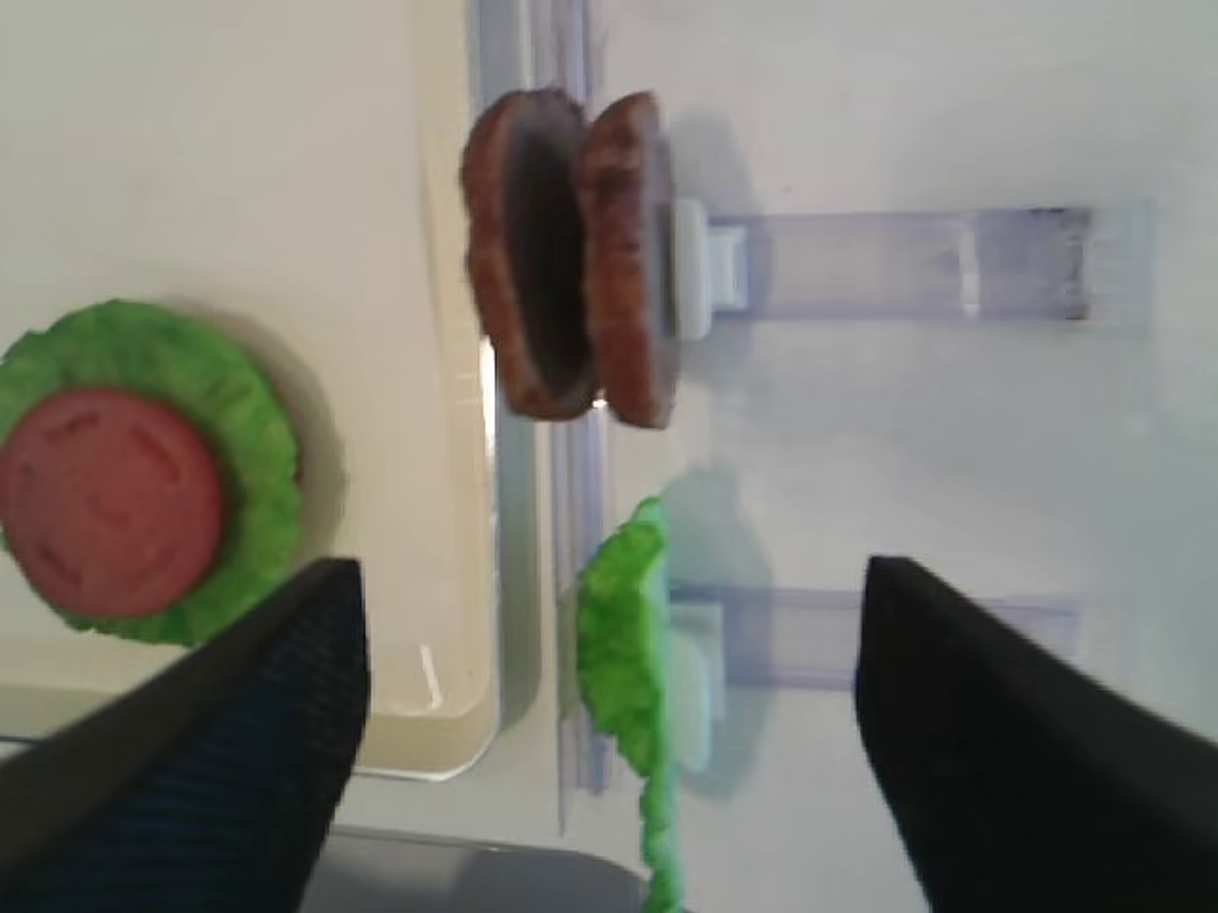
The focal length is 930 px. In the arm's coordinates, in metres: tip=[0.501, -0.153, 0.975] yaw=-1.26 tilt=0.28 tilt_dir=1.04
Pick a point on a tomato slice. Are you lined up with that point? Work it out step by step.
Tomato slice: at (111, 485)
Spot straight below the gripper: (716, 409)
Error right in the image ≈ -0.196 m
Error up in the image ≈ -0.028 m
Image right, in the arm's axes = (cos(yaw), sin(yaw)) = (cos(-1.26), sin(-1.26)) = (0.306, -0.952)
Image up, in the arm's axes = (-sin(yaw), cos(yaw)) = (0.952, 0.306)
Move = error right × image right + error up × image up = -0.196 × (0.306, -0.952) + (-0.028) × (0.952, 0.306) = (-0.087, 0.178) m
Goal = tip + move = (0.501, -0.153) + (-0.087, 0.178) = (0.414, 0.025) m
Distance to move = √((-0.087)² + 0.178²) = 0.198 m
Lined up (within 0.02 m)? 0.198 ≥ 0.02, so no
